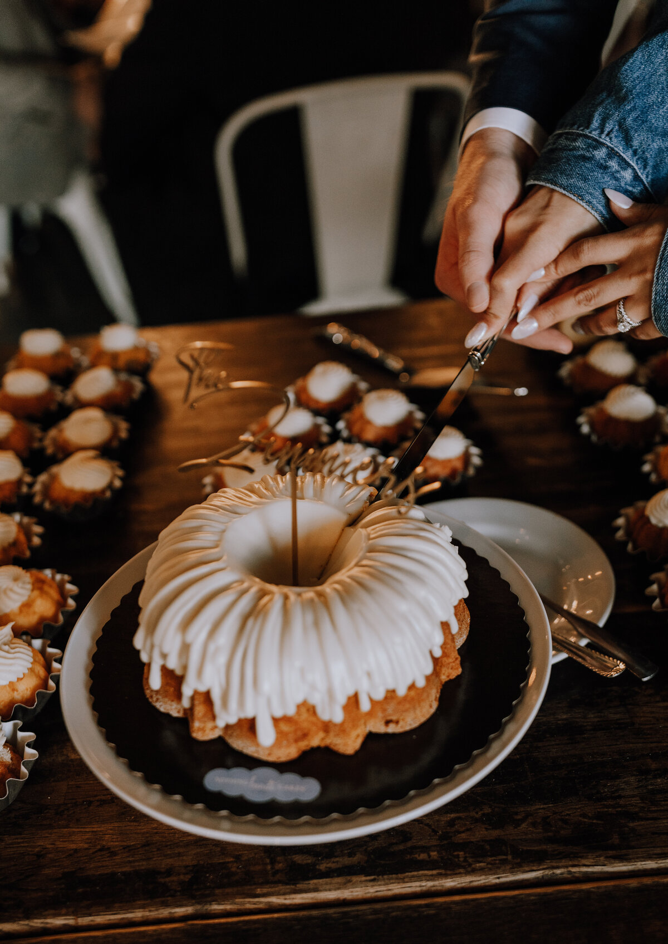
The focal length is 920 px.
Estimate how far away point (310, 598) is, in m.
0.503
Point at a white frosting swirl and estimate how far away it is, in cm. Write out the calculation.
Location: (309, 621)
Edges: (140, 619), (465, 585)
Size in the image = sqrt((465 - 140)^2 + (619 - 585)^2) = 327 px
True size ≈ 18.2 cm
Distance = focal length * true size / size in the image = 920 * 18.2 / 327 = 51.2 cm
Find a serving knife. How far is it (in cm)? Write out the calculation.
Location: (401, 365)
Edges: (316, 332), (525, 395)
Size in the image = sqrt((525 - 316)^2 + (395 - 332)^2) = 218 px
True size ≈ 22.4 cm
Distance = focal length * true size / size in the image = 920 * 22.4 / 218 = 94.5 cm
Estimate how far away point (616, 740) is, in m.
0.582
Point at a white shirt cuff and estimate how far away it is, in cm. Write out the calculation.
Location: (507, 125)
Edges: (468, 122), (544, 132)
Size in the image = sqrt((544 - 468)^2 + (132 - 122)^2) = 77 px
True size ≈ 6.5 cm
Distance = focal length * true size / size in the image = 920 * 6.5 / 77 = 77.7 cm
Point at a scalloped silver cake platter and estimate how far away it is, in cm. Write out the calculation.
Location: (283, 826)
Edges: (75, 743), (540, 705)
Size in the image = sqrt((540 - 75)^2 + (743 - 705)^2) = 467 px
True size ≈ 25.7 cm
Distance = focal length * true size / size in the image = 920 * 25.7 / 467 = 50.6 cm
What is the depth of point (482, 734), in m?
0.510
